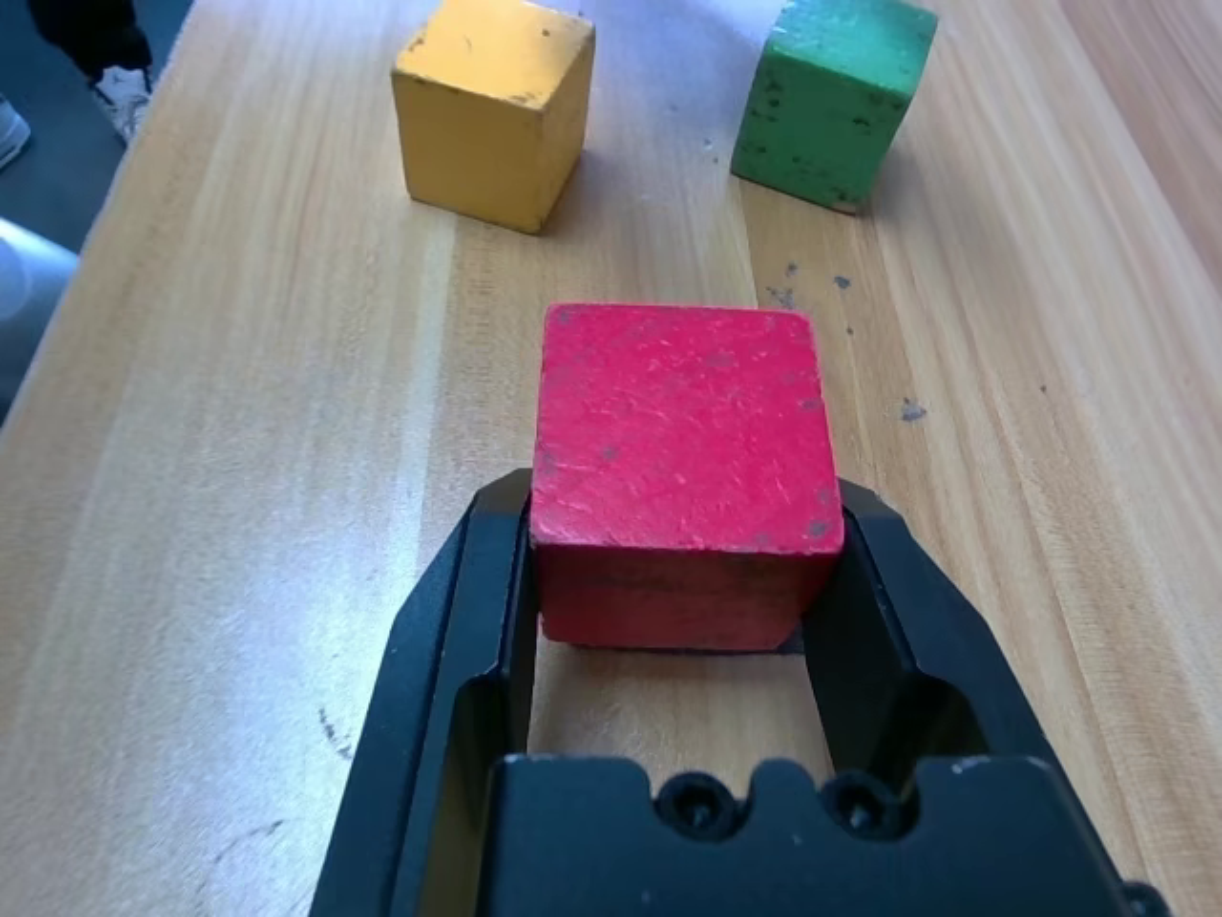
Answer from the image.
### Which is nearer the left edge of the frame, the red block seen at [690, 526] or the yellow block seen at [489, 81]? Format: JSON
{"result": "the yellow block"}

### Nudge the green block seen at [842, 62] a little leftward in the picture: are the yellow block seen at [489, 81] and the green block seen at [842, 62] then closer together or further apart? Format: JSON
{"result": "closer together"}

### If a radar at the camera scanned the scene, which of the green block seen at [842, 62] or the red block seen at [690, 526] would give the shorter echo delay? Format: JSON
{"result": "the red block"}

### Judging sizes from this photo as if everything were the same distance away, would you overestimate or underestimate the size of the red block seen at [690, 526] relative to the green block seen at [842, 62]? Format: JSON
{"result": "overestimate"}

